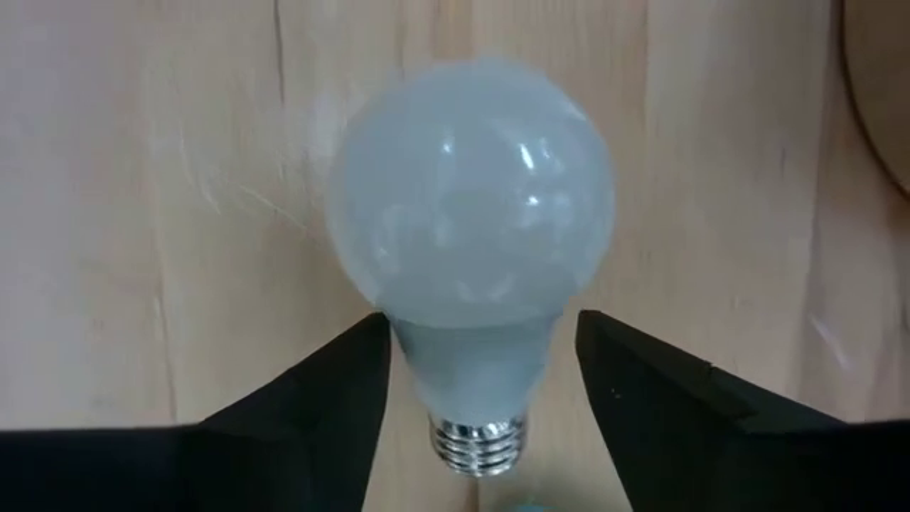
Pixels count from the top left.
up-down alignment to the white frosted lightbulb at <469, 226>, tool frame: up by 3 centimetres
